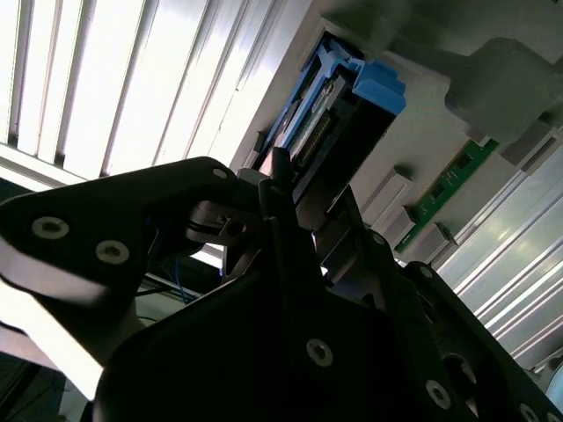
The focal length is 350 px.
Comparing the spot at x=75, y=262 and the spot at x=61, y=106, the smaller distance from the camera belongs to the spot at x=75, y=262.
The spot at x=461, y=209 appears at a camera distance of 29cm.
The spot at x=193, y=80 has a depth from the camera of 26cm.
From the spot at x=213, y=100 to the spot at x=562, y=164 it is 29cm.
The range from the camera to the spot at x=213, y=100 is 27cm.
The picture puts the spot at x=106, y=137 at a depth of 29cm.
